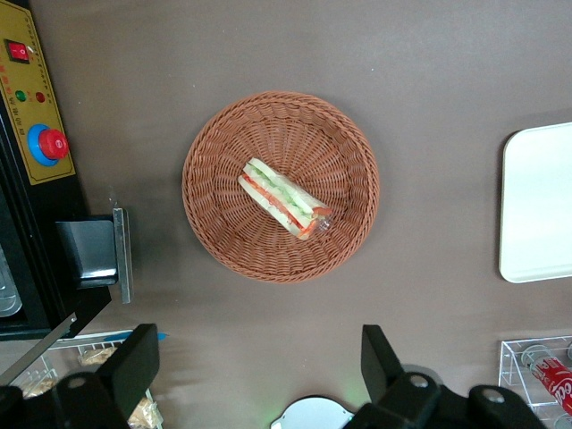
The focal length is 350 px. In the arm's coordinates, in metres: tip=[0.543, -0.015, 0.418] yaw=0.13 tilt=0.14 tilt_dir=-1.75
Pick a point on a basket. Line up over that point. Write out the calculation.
Basket: pixel (313, 134)
Where the gripper would land: (288, 185)
Error right in the image ≈ 0.037 m
Error up in the image ≈ 0.066 m
Image right, in the arm's axes = (cos(yaw), sin(yaw)) = (cos(0.13), sin(0.13)) = (0.992, 0.130)
Image up, in the arm's axes = (-sin(yaw), cos(yaw)) = (-0.130, 0.992)
Move = error right × image right + error up × image up = 0.037 × (0.992, 0.130) + 0.066 × (-0.130, 0.992) = (0.028, 0.070) m
Goal = tip + move = (0.543, -0.015) + (0.028, 0.070) = (0.571, 0.055) m
Distance to move = √(0.028² + 0.070²) = 0.075 m
Lined up before the move (within 0.02 m)? 0.075 ≥ 0.02, so no
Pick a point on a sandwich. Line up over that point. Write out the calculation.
Sandwich: pixel (284, 199)
Where the gripper would land: (288, 185)
Error right in the image ≈ -0.004 m
Error up in the image ≈ -0.019 m
Image right, in the arm's axes = (cos(yaw), sin(yaw)) = (cos(0.13), sin(0.13)) = (0.992, 0.130)
Image up, in the arm's axes = (-sin(yaw), cos(yaw)) = (-0.130, 0.992)
Move = error right × image right + error up × image up = -0.004 × (0.992, 0.130) + (-0.019) × (-0.130, 0.992) = (-0.001, -0.019) m
Goal = tip + move = (0.543, -0.015) + (-0.001, -0.019) = (0.542, -0.034) m
Distance to move = √((-0.001)² + (-0.019)²) = 0.019 m
Lined up before the move (within 0.02 m)? 0.019 < 0.02, so yes
